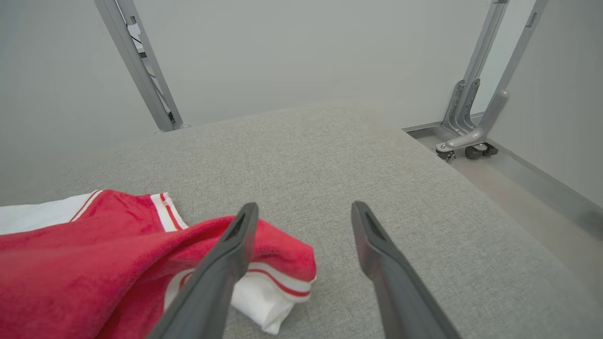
Input: What's the range from the camera to the surface at 435,82? Roughly is fine. Write numbers in words.
Output: seven hundred fifty-four millimetres
Input: Does the surface at 236,274 or the surface at 322,12 sit farther from the camera?
Output: the surface at 322,12
Input: Tell me the distance from the viewpoint to the surface at 446,26. Roughly is fine. Write numbers in words.
Output: six hundred forty-one millimetres
Input: How far would I have to move to get from the surface at 435,82 to the surface at 236,274 in a straight line? Roughly is fine. Write numbers in words.
Output: nine hundred two millimetres
Input: What's the distance from my viewpoint to the surface at 231,149? Roughly is fine. Write numbers in words.
Output: three hundred thirteen millimetres
Input: how far is it the surface at 322,12 to the surface at 311,314
Roughly is fine. Write numbers in words.
Output: six hundred sixty-two millimetres
